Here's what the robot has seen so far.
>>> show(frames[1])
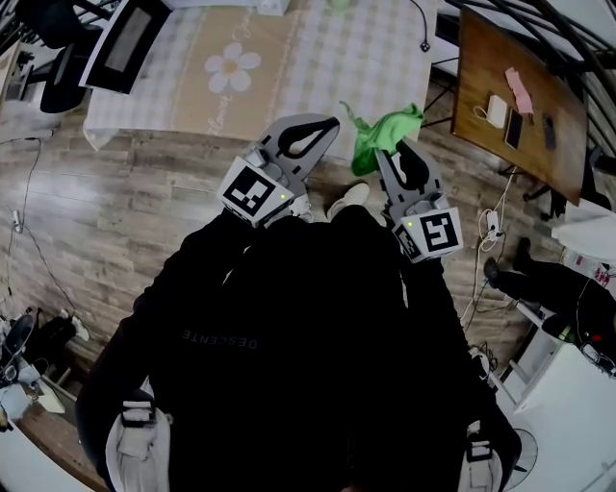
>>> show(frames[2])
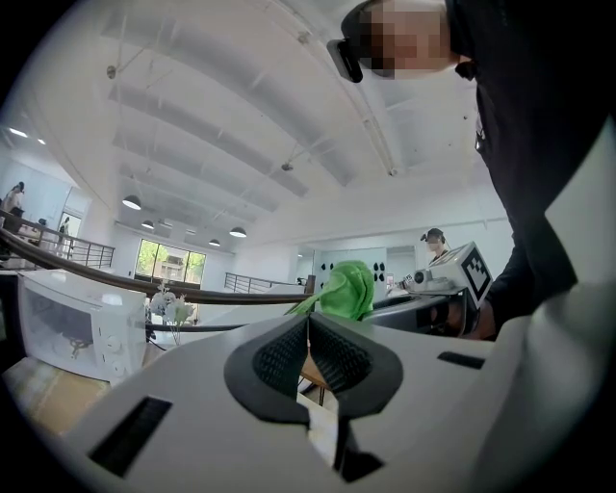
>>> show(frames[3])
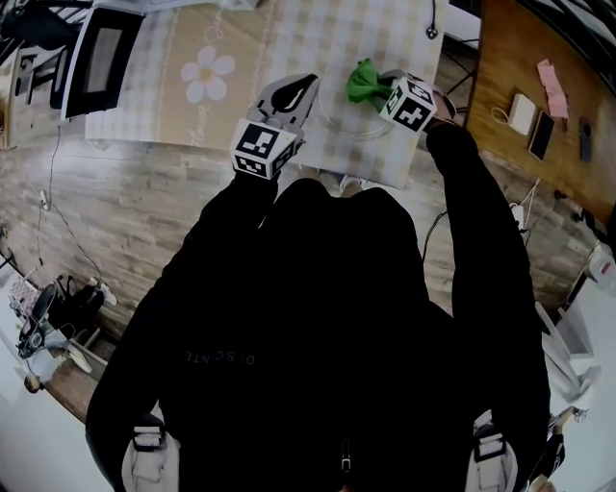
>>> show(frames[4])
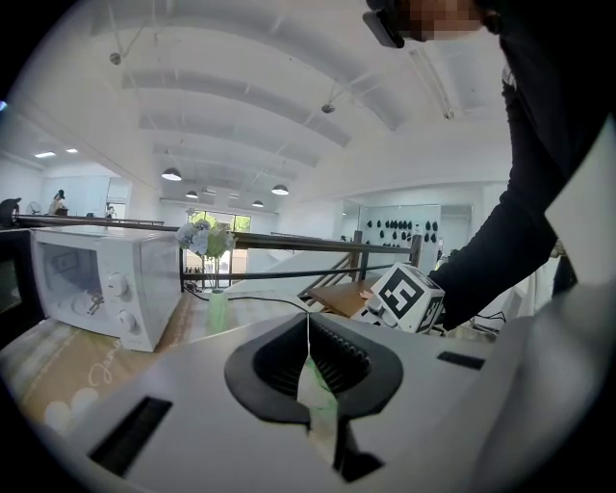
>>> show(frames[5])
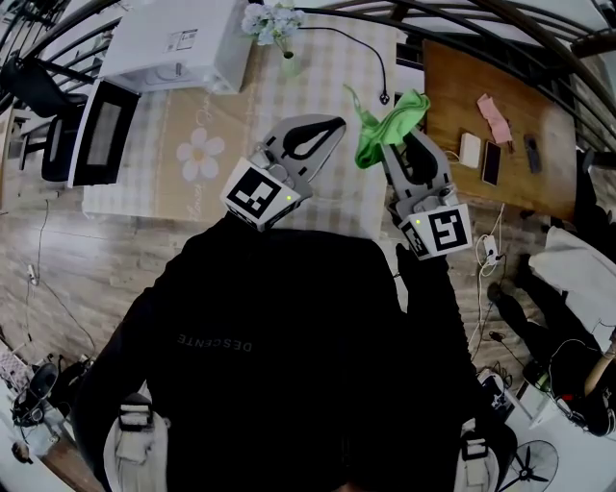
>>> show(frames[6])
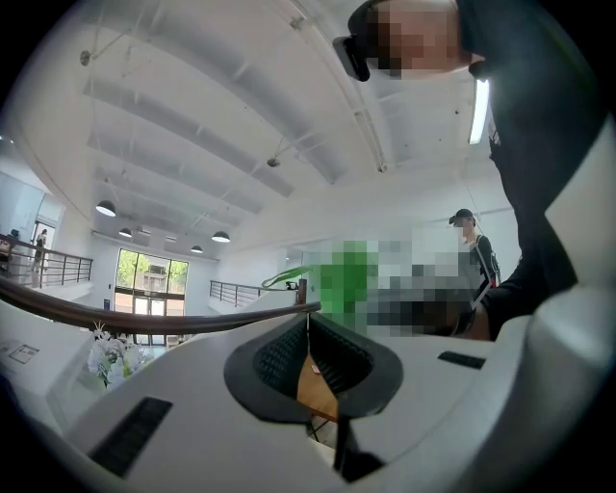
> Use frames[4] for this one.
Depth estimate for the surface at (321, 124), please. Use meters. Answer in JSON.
{"estimate_m": 2.76}
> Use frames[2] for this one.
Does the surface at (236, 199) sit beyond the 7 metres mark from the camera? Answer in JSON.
{"estimate": false}
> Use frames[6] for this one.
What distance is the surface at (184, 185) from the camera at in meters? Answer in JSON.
{"estimate_m": 3.03}
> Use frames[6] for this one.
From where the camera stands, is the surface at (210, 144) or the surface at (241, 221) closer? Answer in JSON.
{"estimate": "surface at (210, 144)"}
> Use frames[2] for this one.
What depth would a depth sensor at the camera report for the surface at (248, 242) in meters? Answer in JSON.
{"estimate_m": 5.57}
